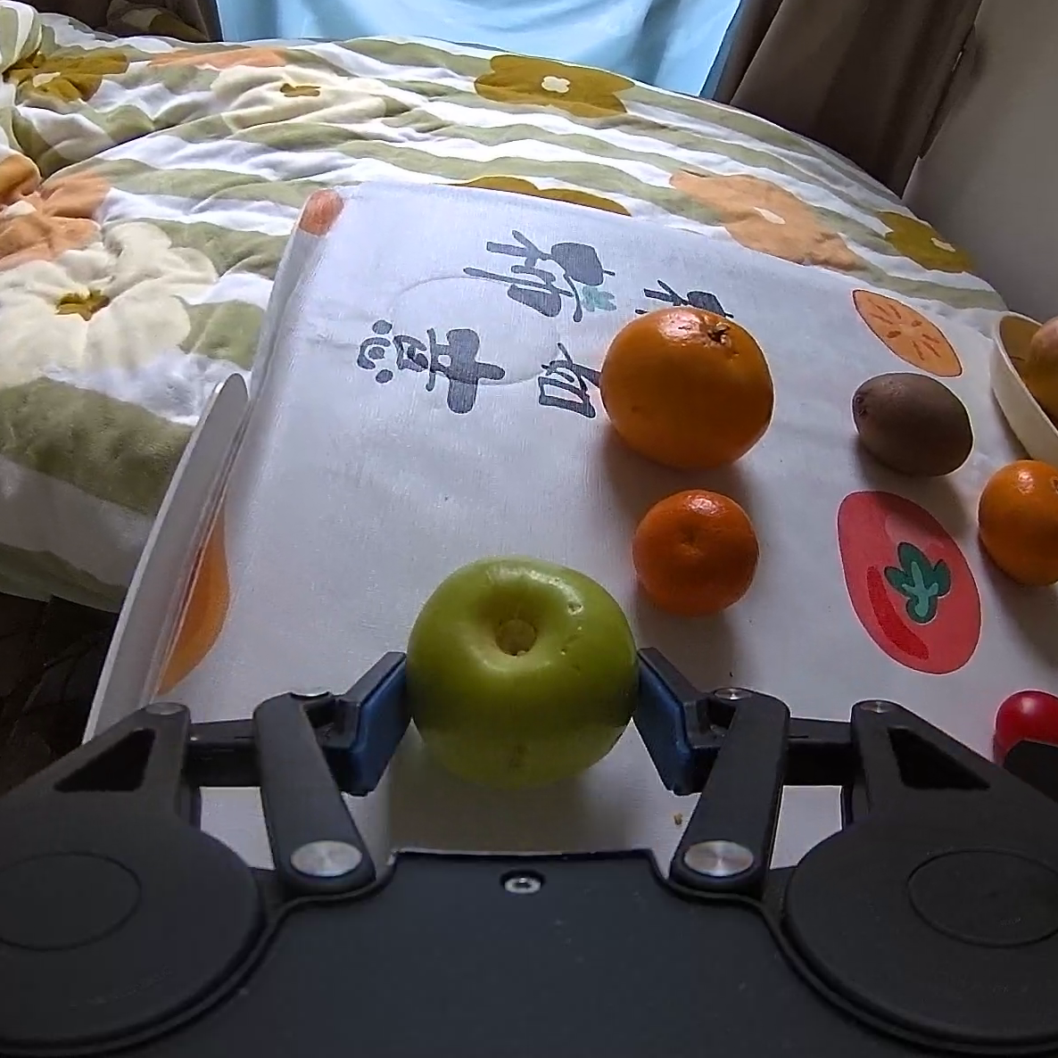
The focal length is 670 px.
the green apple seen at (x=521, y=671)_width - 4.6 cm.
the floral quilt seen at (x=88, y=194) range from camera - 61.6 cm.
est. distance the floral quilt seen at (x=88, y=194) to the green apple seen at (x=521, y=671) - 84.0 cm.
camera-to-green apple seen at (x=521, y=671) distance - 12.3 cm.
